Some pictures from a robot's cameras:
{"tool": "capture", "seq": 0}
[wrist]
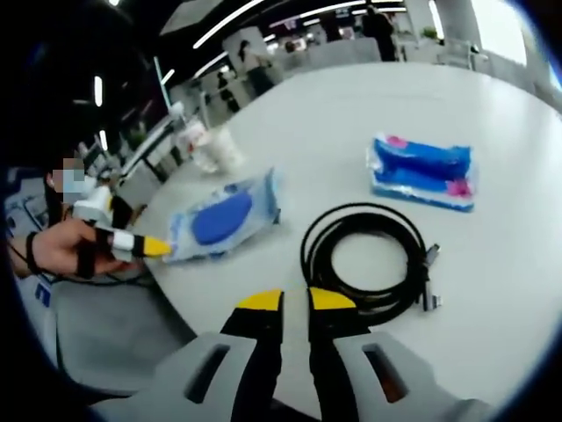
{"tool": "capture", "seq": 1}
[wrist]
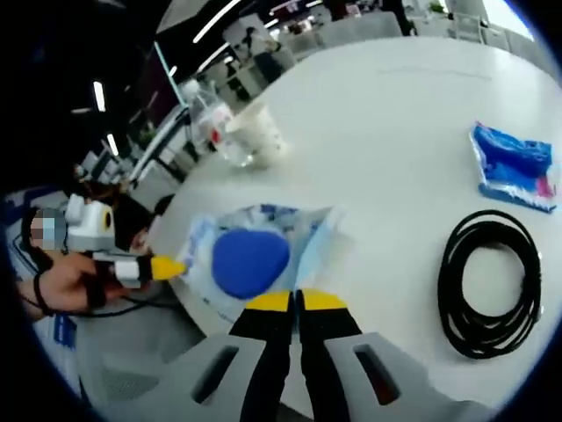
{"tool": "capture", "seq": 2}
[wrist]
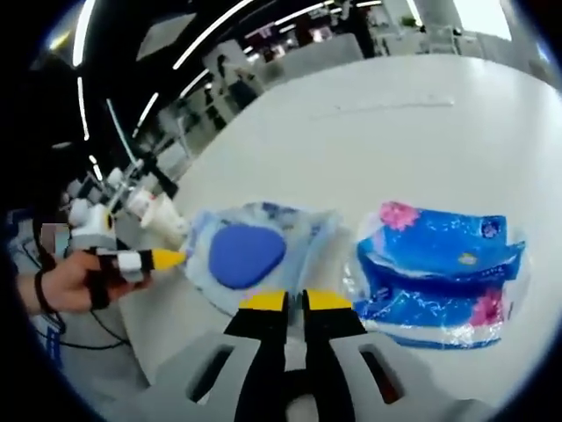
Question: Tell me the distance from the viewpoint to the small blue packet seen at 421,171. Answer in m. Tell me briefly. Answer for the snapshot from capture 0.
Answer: About 0.170 m.

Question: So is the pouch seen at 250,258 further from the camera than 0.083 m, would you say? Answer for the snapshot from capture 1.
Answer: Yes.

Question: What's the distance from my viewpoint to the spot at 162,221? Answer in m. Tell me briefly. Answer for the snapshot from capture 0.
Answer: Roughly 0.347 m from the viewpoint.

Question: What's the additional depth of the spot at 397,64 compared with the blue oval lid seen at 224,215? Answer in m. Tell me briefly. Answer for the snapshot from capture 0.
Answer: About 0.332 m.

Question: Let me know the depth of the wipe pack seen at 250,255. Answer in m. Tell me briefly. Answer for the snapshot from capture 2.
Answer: Depth: 0.184 m.

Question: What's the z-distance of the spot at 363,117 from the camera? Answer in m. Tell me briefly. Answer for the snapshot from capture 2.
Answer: About 0.278 m from the camera.

